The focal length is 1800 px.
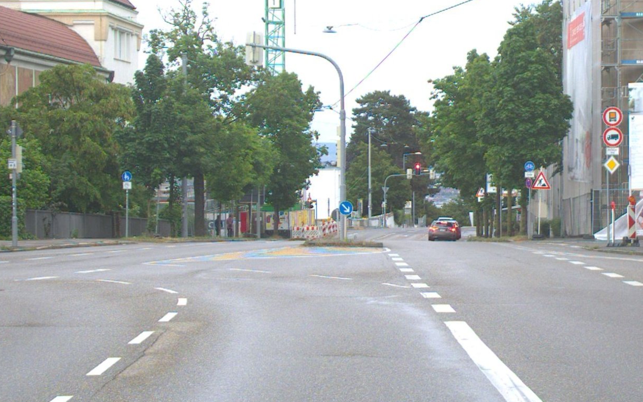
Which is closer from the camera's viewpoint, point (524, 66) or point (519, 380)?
point (519, 380)

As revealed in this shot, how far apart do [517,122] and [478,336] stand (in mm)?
58802

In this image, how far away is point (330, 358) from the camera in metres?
16.1

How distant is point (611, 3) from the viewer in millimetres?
76378

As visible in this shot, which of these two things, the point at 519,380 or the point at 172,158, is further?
the point at 172,158

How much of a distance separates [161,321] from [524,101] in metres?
56.1

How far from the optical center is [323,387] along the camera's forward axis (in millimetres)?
13699

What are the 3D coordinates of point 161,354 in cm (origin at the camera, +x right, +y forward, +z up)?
(-146, 1647, -139)

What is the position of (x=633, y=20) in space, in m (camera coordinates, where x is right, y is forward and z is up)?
(13.64, 78.33, 7.84)

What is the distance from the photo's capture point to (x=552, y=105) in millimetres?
75468

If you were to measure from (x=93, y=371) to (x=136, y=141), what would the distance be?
63.5 meters

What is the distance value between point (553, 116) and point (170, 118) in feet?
53.9

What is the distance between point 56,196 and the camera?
72.8 m

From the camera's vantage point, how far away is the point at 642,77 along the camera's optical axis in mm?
77420

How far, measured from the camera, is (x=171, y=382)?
14.2m

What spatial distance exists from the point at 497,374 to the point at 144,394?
10.4 ft

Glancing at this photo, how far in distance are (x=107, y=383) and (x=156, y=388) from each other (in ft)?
1.91

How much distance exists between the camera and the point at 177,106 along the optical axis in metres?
77.6

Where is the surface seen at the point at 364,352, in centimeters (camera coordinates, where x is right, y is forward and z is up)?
(40, 1663, -139)

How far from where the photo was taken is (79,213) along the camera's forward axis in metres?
75.8
